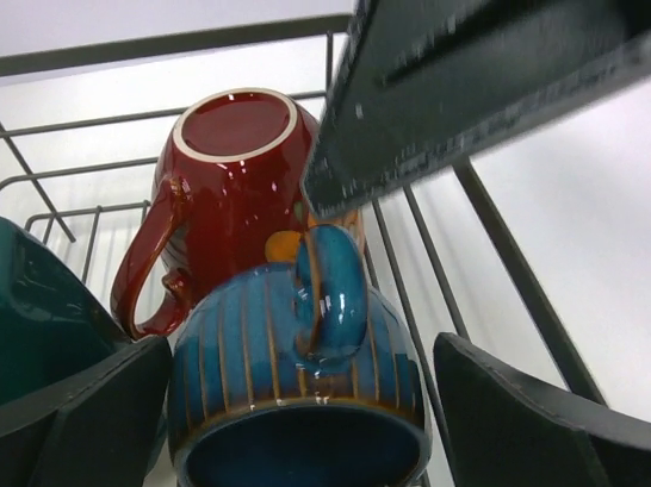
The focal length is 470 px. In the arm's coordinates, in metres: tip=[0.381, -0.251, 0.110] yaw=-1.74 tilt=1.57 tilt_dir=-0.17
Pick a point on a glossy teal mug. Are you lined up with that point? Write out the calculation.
Glossy teal mug: at (297, 401)
Going straight down, the gripper lands at: (299, 346)
Offset right in the picture ~ 0.001 m
Offset up in the picture ~ -0.028 m
Picture right, in the arm's axes = (cos(yaw), sin(yaw)) = (cos(-1.74), sin(-1.74)) = (-0.168, -0.986)
Picture up, in the arm's axes = (-sin(yaw), cos(yaw)) = (0.986, -0.168)
Move = offset right * picture right + offset up * picture up = 0.001 * (-0.168, -0.986) + (-0.028) * (0.986, -0.168) = (-0.028, 0.004) m
Goal = tip + move = (0.381, -0.251) + (-0.028, 0.004) = (0.353, -0.247) m
Length of the move = sqrt((-0.028)**2 + 0.004**2) = 0.028 m
Lined up (within 0.02 m)? 0.028 >= 0.02, so no
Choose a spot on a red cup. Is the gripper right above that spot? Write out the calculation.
Red cup: at (236, 149)
Going straight down, the gripper lands at: (299, 346)
Offset right in the picture ~ -0.027 m
Offset up in the picture ~ 0.090 m
Picture right, in the arm's axes = (cos(yaw), sin(yaw)) = (cos(-1.74), sin(-1.74)) = (-0.168, -0.986)
Picture up, in the arm's axes = (-sin(yaw), cos(yaw)) = (0.986, -0.168)
Move = offset right * picture right + offset up * picture up = -0.027 * (-0.168, -0.986) + 0.090 * (0.986, -0.168) = (0.093, 0.012) m
Goal = tip + move = (0.381, -0.251) + (0.093, 0.012) = (0.474, -0.239) m
Length of the move = sqrt(0.093**2 + 0.012**2) = 0.094 m
Lined up (within 0.02 m)? 0.094 >= 0.02, so no
